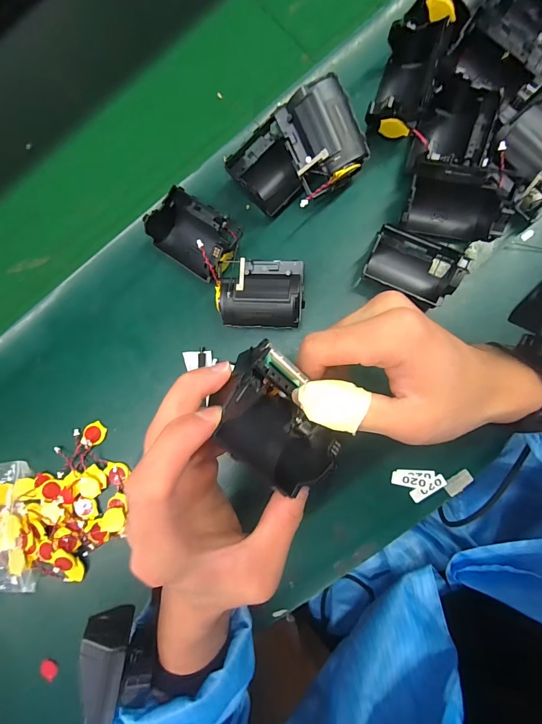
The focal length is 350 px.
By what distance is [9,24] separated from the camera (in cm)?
37.2

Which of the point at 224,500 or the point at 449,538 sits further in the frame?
the point at 449,538

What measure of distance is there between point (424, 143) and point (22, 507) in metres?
0.474

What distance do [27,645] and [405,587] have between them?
0.410 meters

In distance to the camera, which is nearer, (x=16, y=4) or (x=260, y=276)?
(x=260, y=276)

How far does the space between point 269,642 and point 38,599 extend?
0.482 metres

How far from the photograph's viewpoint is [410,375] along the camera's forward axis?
0.172 m

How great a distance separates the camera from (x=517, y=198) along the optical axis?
0.266 m

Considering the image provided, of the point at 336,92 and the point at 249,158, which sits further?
the point at 249,158

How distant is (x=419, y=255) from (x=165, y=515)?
0.878 feet

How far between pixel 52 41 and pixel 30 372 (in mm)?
374

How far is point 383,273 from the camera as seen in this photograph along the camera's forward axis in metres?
0.300

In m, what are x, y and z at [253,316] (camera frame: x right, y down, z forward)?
(-0.014, -0.036, 0.273)

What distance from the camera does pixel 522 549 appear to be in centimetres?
28.4

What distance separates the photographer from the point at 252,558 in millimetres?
178

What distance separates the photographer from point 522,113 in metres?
0.249

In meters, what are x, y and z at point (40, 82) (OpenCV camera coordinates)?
(-0.270, -0.328, 0.406)

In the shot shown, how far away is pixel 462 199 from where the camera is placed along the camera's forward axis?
0.924ft

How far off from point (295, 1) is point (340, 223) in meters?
0.223

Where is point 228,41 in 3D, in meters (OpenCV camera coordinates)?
(-0.041, -0.306, 0.331)

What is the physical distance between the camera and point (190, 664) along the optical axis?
228 mm

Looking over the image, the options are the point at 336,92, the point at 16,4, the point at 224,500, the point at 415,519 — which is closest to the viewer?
the point at 224,500

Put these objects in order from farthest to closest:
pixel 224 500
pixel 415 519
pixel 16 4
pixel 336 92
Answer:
pixel 16 4 → pixel 415 519 → pixel 336 92 → pixel 224 500
